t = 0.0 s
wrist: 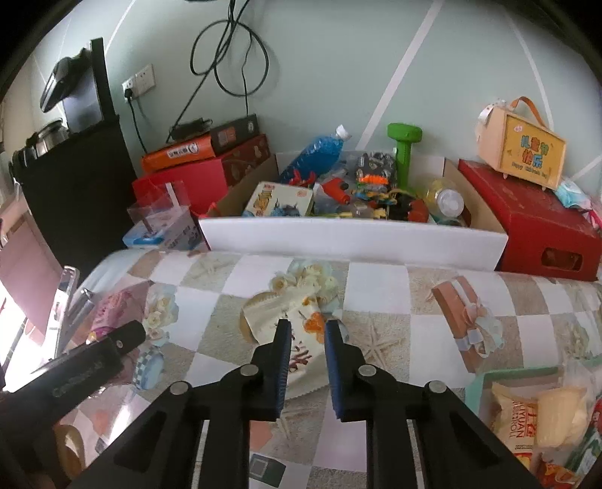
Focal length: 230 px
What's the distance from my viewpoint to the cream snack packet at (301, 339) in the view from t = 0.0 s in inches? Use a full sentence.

The cream snack packet at (301, 339) in the view from t = 0.0 s sits about 6.7 inches away.

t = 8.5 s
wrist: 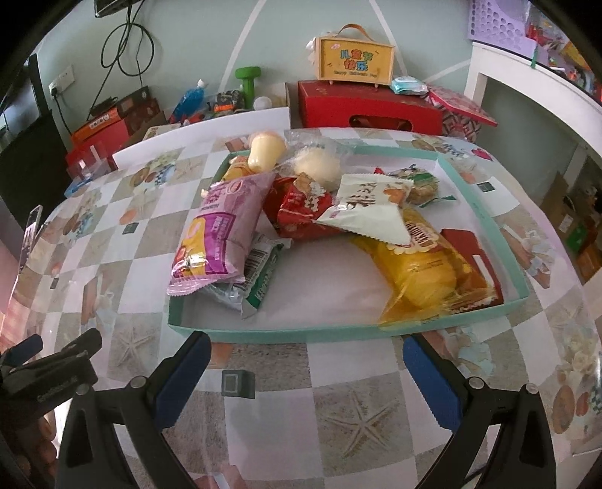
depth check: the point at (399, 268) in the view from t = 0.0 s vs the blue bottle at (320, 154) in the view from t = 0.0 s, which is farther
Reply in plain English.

Probably the blue bottle at (320, 154) in the view from t = 0.0 s.

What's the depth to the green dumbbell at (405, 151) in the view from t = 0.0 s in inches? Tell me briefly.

It's 15.7 inches away.

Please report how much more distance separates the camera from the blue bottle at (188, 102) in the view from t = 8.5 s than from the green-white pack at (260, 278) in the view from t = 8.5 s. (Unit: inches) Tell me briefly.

Just about 12.0 inches.

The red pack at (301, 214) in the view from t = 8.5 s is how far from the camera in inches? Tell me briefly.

Around 6.5 inches.

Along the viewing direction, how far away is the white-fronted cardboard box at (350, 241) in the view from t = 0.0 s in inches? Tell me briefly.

About 10.2 inches.

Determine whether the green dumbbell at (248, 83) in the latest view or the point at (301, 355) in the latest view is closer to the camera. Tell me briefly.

The point at (301, 355) in the latest view is nearer.

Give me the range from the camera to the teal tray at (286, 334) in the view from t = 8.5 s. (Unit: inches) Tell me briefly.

Roughly 5.6 inches.

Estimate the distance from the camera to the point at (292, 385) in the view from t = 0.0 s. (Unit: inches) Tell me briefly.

5.9 inches or so.

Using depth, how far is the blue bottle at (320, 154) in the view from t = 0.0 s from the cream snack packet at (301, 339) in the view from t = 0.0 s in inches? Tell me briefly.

Estimated: 14.9 inches.

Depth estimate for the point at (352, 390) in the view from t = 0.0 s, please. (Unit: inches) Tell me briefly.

2.7 inches.

